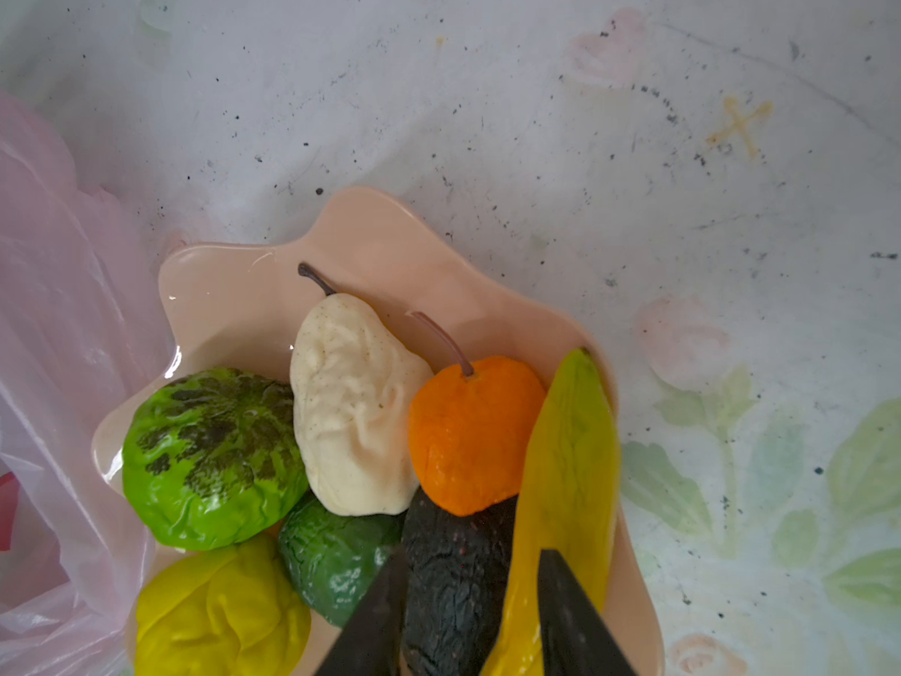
Q1. Which way and how far, on each of its three axes, should the hand travel to reach the peach dish seen at (374,227)?
A1. 1 inch left, then 2 inches up, then 4 inches forward

